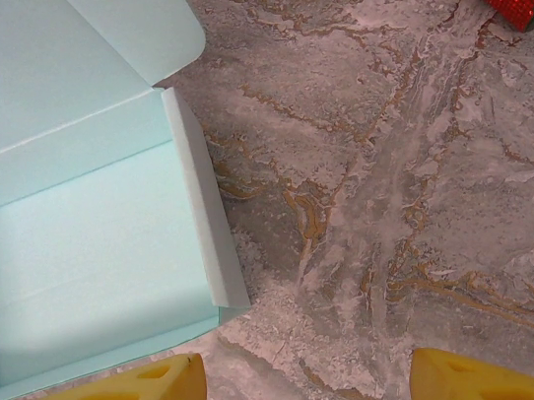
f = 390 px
what side of the gripper is the red glittery tube near (x=526, y=7) on, horizontally speaking, in this image?
=> right
The box near (x=112, y=263): which way does the red glittery tube near (x=526, y=7) have to move to get there, right or left?
=> left
Direction in the image for moving the box near (x=112, y=263) to the red glittery tube near (x=526, y=7)? Answer up or down.
=> up
